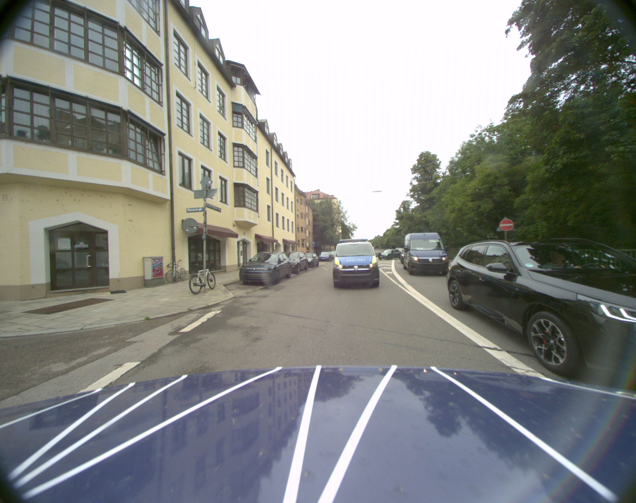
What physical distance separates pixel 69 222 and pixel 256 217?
41.6 feet

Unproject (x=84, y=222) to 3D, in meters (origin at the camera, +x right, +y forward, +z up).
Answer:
(-8.52, 8.12, 1.15)

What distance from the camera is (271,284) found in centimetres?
1100

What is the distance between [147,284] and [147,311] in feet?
11.4

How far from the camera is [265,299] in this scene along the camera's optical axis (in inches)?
325

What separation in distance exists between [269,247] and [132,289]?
17.4 meters

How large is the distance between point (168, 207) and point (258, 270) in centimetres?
555

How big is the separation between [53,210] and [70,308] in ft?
11.7

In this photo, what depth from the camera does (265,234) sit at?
2436 centimetres

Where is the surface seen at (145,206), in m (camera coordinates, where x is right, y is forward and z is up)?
(-7.63, 9.79, 2.09)

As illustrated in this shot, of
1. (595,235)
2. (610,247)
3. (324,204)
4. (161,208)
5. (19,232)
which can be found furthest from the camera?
(324,204)

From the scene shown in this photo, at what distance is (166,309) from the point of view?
706cm

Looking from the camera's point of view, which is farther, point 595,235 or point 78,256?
point 595,235

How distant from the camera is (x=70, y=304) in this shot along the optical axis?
24.0ft

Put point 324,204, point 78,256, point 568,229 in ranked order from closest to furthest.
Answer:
point 78,256, point 568,229, point 324,204

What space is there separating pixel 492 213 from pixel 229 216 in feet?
79.3

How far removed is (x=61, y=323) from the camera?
18.5ft

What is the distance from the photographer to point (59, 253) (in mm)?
8060

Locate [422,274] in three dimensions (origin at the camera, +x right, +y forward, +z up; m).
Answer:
(6.52, 14.15, -1.29)

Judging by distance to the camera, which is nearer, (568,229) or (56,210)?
(56,210)

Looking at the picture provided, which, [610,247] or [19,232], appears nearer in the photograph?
[19,232]

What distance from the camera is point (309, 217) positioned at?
53872mm

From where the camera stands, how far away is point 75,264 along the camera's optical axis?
8.30 meters
